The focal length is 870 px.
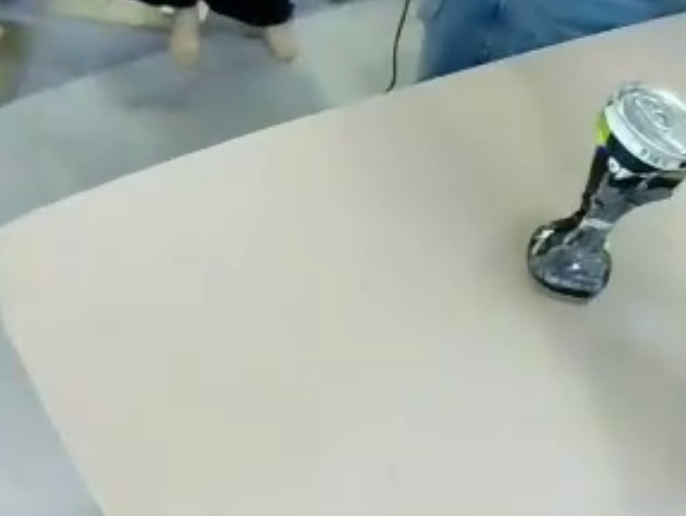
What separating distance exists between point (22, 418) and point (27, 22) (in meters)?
1.000

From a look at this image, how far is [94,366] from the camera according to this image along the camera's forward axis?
415mm

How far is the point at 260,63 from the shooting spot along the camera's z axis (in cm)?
189.2

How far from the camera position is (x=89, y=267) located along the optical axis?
17.72 inches

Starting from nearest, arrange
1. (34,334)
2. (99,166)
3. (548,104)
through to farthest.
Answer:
(34,334), (548,104), (99,166)

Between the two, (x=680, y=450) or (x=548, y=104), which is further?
(x=548, y=104)

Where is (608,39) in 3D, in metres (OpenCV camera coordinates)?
(0.212, -0.182, 0.674)

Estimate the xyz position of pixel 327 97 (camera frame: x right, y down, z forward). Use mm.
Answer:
(-38, -347, 1860)

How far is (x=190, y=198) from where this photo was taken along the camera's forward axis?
49.1 cm

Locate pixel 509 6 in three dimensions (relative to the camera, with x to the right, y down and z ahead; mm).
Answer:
(145, -228, 750)

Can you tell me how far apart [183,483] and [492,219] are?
24.8 cm

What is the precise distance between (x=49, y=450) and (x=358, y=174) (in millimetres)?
936

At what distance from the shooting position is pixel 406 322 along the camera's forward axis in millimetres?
462

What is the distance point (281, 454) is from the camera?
40.2 centimetres

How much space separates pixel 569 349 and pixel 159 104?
1.444 metres

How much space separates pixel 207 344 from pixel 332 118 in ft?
0.608

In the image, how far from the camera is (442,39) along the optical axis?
815 mm

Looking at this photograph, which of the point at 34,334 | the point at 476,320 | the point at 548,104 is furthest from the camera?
the point at 548,104

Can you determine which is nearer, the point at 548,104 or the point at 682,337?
the point at 682,337

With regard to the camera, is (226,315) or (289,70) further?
(289,70)

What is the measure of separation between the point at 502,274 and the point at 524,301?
0.067ft

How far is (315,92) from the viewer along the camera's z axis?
6.102 ft

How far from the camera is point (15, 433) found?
1.272 metres
